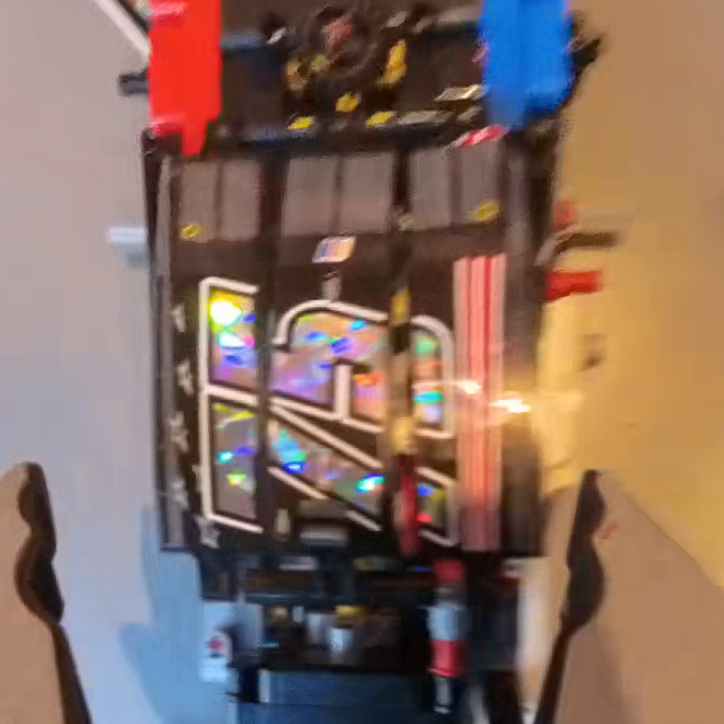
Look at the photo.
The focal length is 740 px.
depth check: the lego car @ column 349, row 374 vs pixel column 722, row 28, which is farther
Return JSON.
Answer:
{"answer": "pixel column 722, row 28"}
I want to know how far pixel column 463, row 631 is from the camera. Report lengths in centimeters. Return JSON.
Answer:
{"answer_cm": 15.1}
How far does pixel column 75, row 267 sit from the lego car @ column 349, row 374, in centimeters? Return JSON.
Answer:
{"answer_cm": 12.1}
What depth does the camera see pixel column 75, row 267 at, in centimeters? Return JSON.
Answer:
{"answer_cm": 22.9}
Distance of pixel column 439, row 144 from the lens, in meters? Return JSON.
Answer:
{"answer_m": 0.163}
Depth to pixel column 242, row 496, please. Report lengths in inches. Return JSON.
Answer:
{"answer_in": 5.7}
